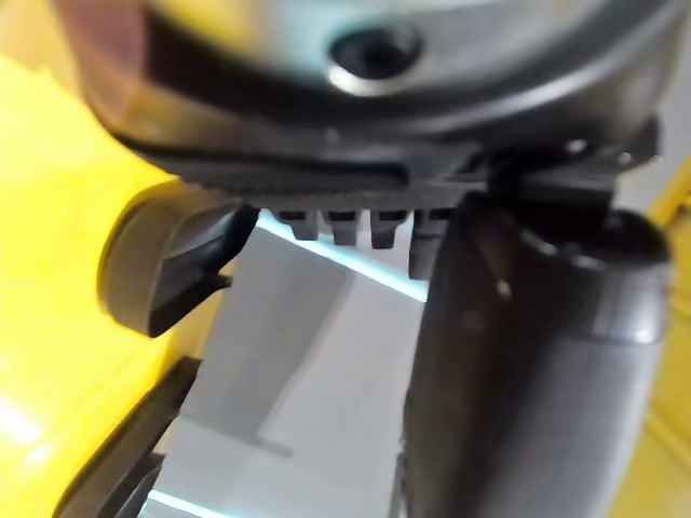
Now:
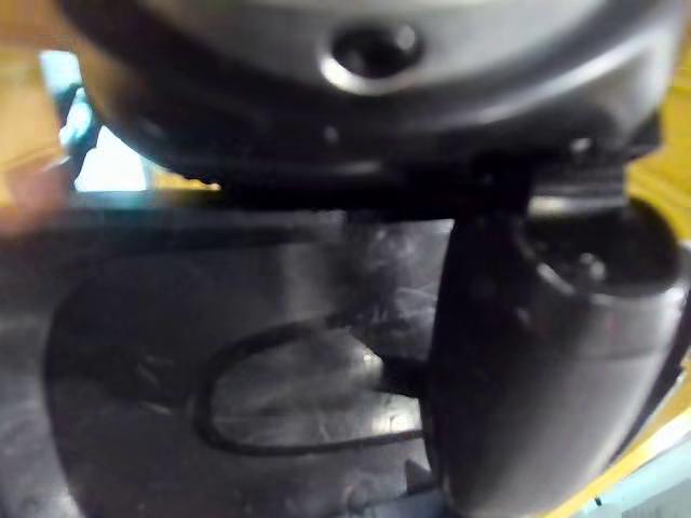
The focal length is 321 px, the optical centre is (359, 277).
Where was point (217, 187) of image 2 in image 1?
moved
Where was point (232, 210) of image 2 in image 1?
moved
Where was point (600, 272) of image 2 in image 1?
moved
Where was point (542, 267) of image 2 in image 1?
moved
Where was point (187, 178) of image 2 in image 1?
moved
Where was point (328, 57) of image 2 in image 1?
moved
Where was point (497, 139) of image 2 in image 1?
on the gripper
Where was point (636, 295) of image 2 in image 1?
moved
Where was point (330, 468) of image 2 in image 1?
out of view
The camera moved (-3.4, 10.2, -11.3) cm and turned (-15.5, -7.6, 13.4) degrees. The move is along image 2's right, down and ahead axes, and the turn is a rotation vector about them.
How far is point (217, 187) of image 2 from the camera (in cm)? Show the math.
Match in image 1: it moved, so can't triangulate
Depth ≈ 6.2 cm
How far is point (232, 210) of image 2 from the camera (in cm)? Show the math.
Match in image 1: it moved, so can't triangulate
Depth ≈ 6.4 cm
